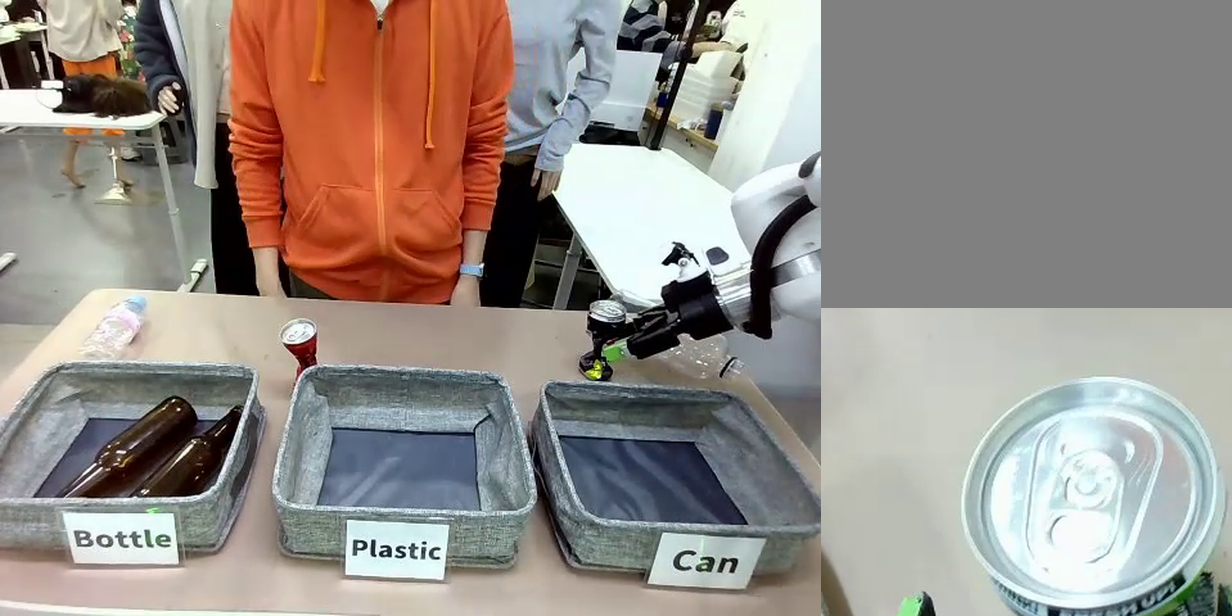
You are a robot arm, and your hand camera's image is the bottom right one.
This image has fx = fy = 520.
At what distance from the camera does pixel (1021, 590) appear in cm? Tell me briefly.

The camera depth at pixel (1021, 590) is 10.0 cm.

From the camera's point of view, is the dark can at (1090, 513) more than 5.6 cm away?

Yes

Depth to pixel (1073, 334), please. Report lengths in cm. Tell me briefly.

The camera is separated from pixel (1073, 334) by 28.4 cm.

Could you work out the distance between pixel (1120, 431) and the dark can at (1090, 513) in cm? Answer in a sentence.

The distance from pixel (1120, 431) to the dark can at (1090, 513) is 2.0 cm.

